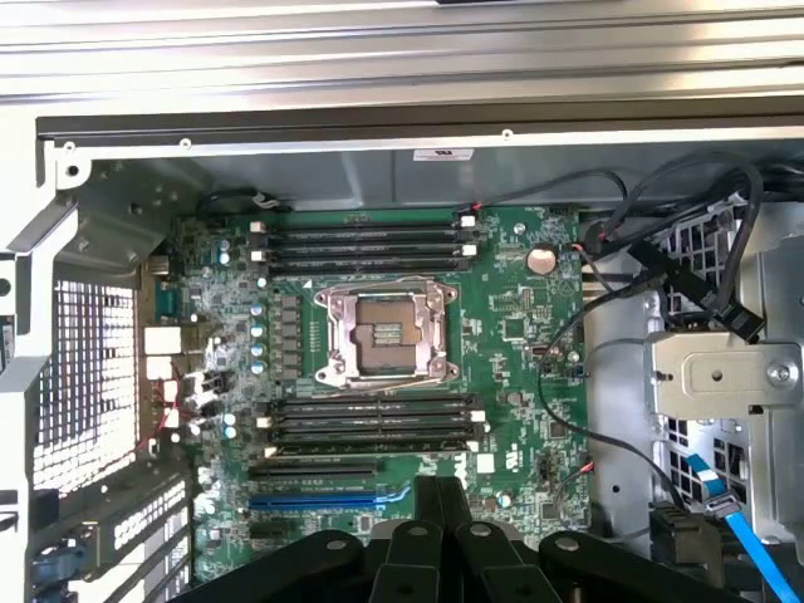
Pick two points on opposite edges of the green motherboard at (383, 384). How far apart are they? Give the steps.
True size ≈ 26.0 cm
Endpoints: (220, 397), (582, 369)
Apparent size = √((582 − 220)² + (397 − 369)²) = 363 px
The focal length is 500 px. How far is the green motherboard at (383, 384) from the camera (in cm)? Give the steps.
Distance from the camera = focal length × true size / apparent size = 500 × 26.0 / 363 = 35.8 cm
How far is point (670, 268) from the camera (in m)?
0.328
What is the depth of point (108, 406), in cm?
29.0
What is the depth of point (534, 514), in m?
0.351
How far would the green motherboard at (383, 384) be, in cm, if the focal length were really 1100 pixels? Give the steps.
Distance from the camera = focal length × true size / apparent size = 1100 × 26.0 / 363 = 78.8 cm
